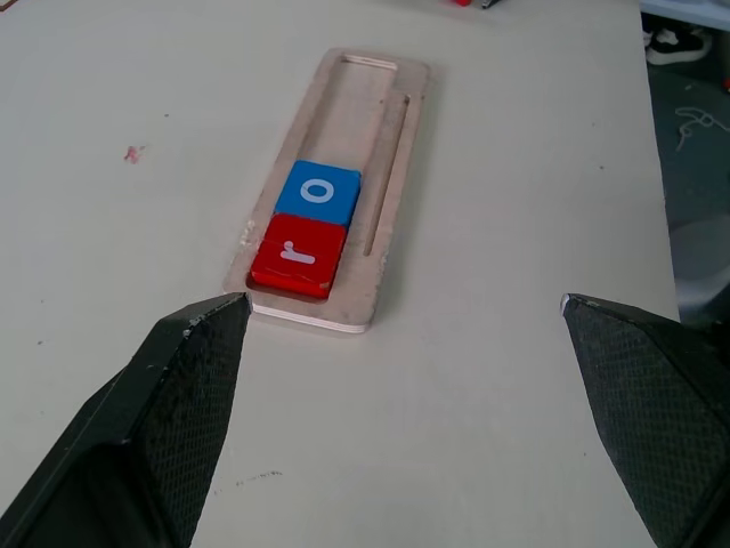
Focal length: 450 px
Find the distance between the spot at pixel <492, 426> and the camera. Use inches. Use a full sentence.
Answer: From the lens, the spot at pixel <492, 426> is about 6.2 inches away.
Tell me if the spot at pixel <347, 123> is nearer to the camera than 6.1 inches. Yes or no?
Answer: No
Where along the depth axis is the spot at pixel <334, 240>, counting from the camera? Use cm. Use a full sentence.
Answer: Looking through the camera, the spot at pixel <334, 240> is about 17.6 centimetres away.
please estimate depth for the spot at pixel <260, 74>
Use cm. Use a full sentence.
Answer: The spot at pixel <260, 74> is at a depth of 24.3 centimetres.
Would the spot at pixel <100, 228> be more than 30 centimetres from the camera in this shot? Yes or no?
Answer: No
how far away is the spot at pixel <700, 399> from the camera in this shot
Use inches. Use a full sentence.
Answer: The estimated depth of the spot at pixel <700, 399> from the camera is 2.4 inches.
